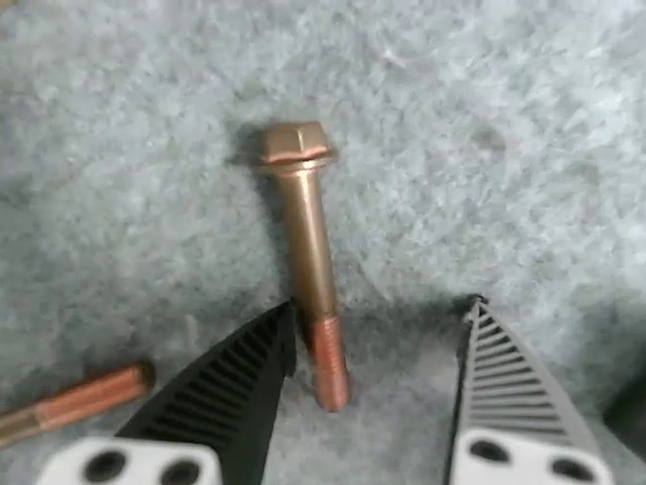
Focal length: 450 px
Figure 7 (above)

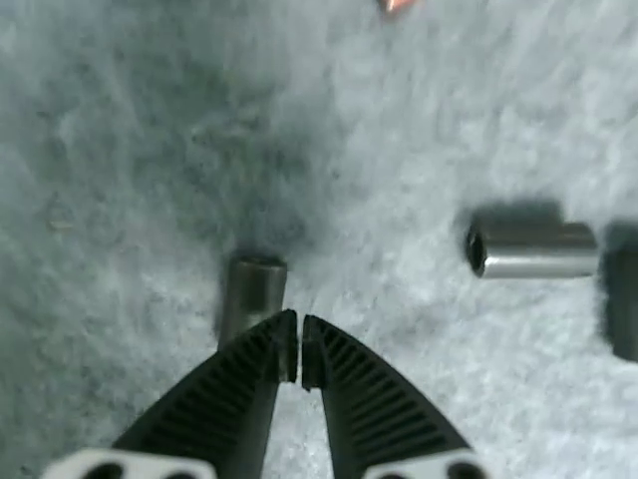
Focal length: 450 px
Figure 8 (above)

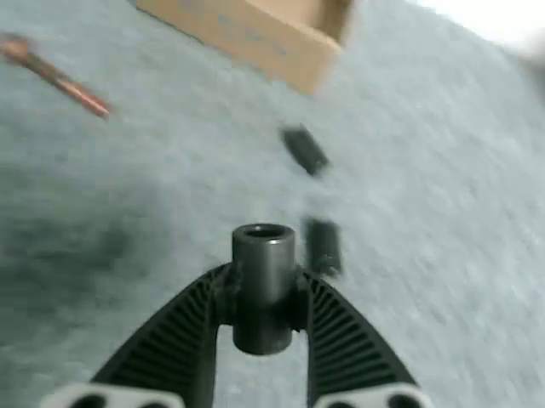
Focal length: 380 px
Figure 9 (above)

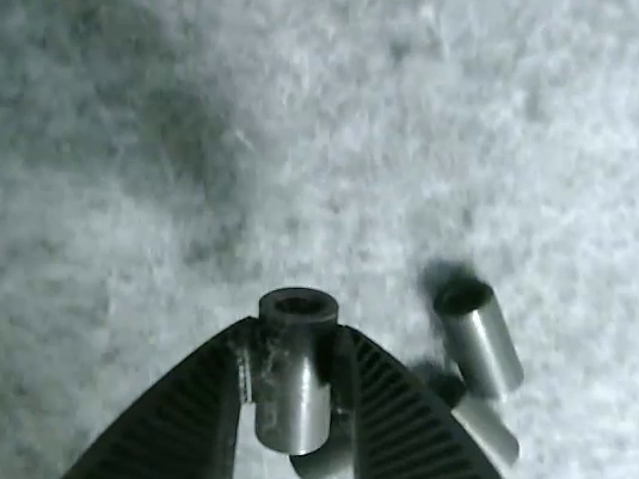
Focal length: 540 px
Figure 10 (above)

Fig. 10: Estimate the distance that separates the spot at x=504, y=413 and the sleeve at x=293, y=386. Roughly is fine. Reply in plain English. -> Around 10 cm, point to point.
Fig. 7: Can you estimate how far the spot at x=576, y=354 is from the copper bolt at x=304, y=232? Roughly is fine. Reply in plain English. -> Close to 8 cm.
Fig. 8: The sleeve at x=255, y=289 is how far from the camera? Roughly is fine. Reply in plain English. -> It's about 14 cm away.
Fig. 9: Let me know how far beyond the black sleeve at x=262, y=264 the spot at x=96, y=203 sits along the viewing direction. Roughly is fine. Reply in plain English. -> The spot at x=96, y=203 is 11 cm farther back.
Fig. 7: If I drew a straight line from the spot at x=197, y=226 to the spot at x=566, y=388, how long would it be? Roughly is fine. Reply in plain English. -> Estimated: 11 cm.
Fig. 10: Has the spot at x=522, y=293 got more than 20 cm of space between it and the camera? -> No
